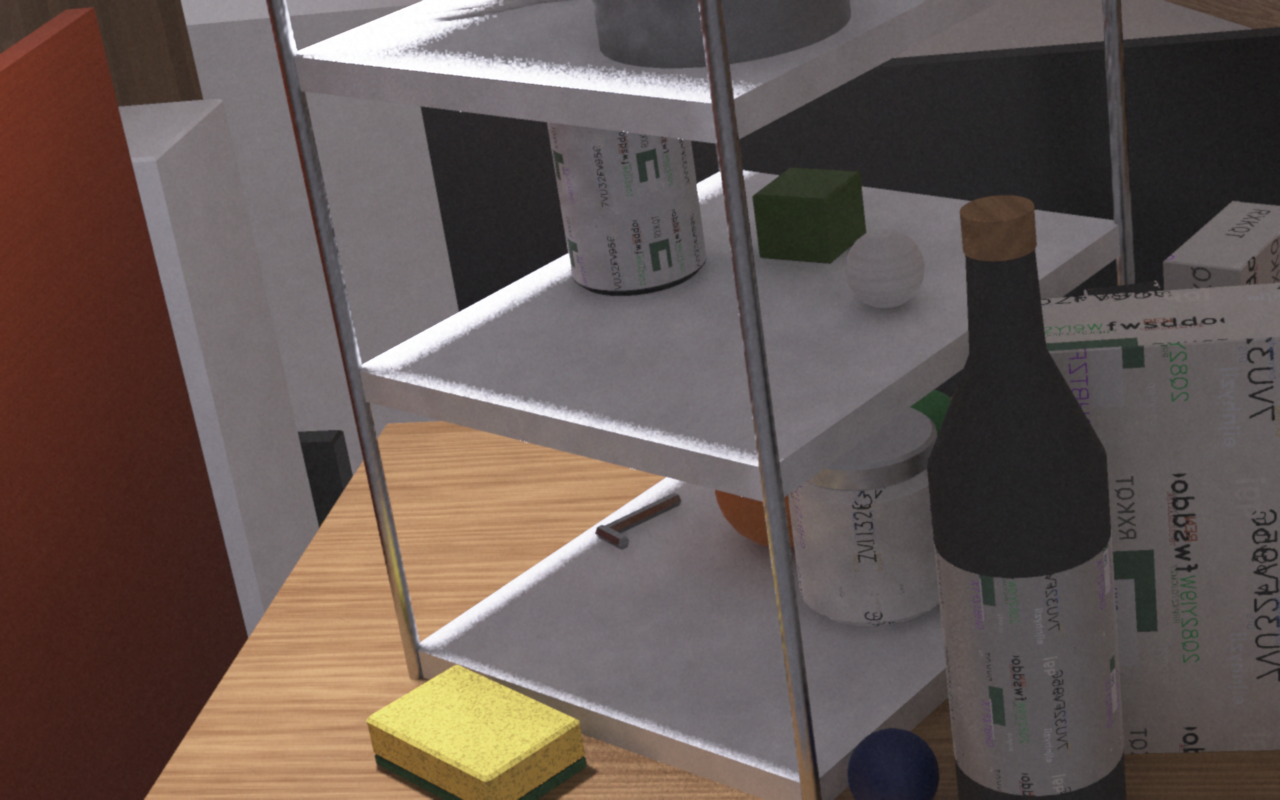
In the depth comparison of the sponge at (476,740) and the hex key at (634,520), the closer one is the sponge.
Measured from the camera, the can at (627,209) is 1164 mm away.
The photo places the jar at (870,529) at a depth of 1140 mm.
The straight-line distance between the hex key at (634,520) and the can at (627,209) is 223 mm.
